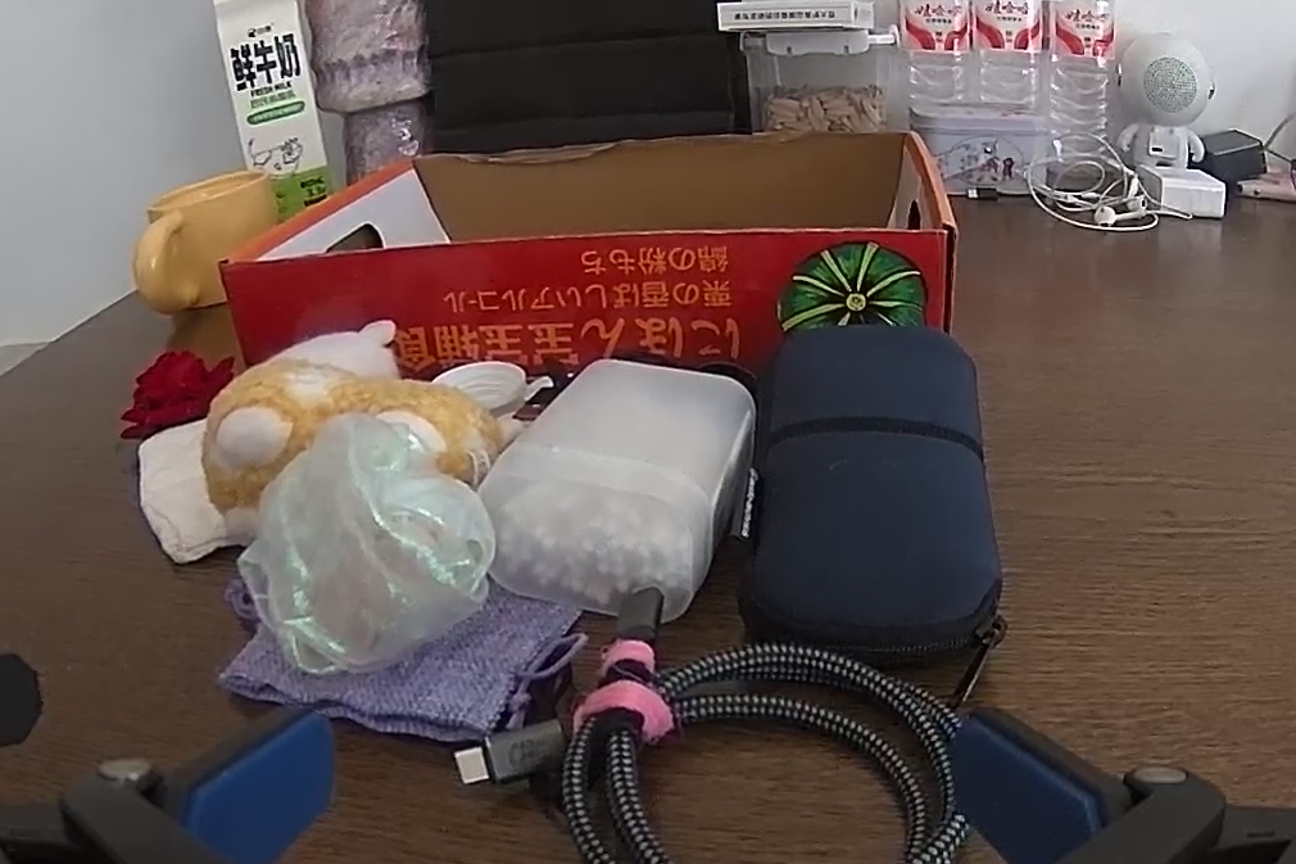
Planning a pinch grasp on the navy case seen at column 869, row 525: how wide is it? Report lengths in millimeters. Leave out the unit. 67
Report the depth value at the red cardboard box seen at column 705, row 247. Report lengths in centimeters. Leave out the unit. 36.2
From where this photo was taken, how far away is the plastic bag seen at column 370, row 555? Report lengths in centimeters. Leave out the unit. 22.5
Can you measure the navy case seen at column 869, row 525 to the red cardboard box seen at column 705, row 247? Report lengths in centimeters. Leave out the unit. 15.7
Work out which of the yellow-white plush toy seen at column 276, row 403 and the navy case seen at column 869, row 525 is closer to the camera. navy case
